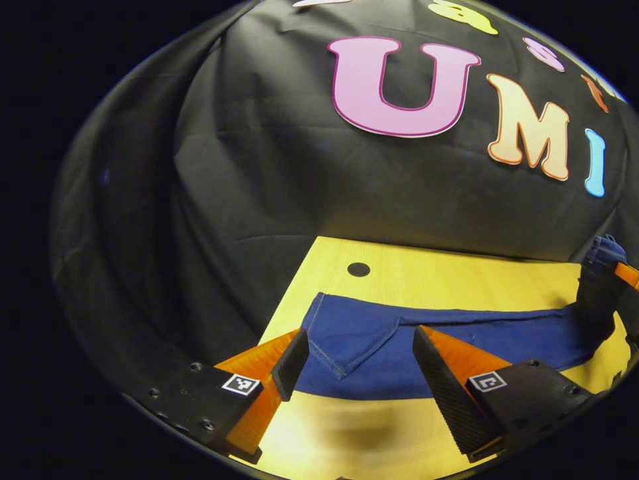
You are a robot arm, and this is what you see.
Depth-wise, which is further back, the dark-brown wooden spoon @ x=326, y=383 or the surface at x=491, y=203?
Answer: dark-brown wooden spoon not visible
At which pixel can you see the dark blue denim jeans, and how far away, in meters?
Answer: x=490, y=335, 0.269 metres
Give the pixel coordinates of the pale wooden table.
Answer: x=440, y=284
